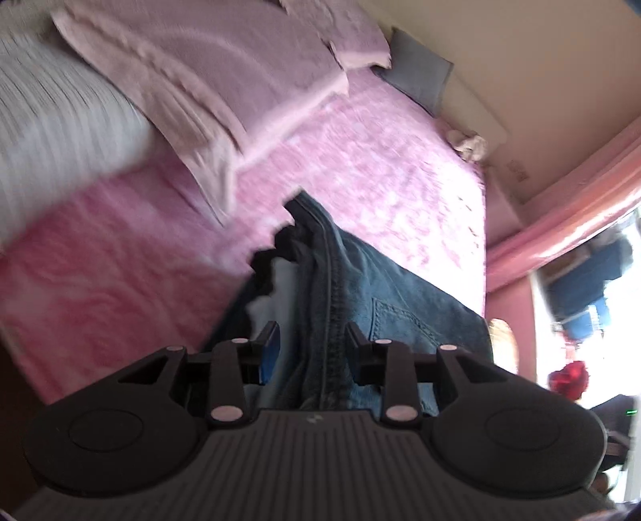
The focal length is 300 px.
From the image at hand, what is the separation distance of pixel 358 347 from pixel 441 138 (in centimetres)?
154.7

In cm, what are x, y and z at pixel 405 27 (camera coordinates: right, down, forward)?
(56.3, -144.0, 141.1)

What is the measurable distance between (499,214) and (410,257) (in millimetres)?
1320

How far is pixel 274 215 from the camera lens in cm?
50.1

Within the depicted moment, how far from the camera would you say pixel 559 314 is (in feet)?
4.391

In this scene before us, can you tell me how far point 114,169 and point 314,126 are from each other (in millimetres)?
525

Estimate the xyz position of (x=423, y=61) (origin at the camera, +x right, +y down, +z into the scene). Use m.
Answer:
(0.591, -1.067, 1.309)

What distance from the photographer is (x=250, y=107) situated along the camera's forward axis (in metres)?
0.407

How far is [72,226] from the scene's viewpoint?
0.283 m

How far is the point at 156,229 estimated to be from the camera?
36.6cm

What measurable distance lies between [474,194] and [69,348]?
4.757 ft

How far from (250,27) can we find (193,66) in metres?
0.253

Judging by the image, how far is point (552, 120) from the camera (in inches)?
55.14

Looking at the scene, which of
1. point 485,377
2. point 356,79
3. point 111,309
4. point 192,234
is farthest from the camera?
point 356,79

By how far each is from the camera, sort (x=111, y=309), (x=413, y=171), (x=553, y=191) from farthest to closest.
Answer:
1. (x=553, y=191)
2. (x=413, y=171)
3. (x=111, y=309)

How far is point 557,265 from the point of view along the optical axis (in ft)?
5.103

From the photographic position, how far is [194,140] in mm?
345

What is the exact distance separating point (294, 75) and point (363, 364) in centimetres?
62.2

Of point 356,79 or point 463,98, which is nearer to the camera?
point 356,79

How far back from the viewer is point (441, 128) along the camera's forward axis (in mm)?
1458

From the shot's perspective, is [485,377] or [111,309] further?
[111,309]

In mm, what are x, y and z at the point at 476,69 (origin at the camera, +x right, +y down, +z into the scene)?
(1025, -1196, 1426)

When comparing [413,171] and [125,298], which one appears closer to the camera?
[125,298]
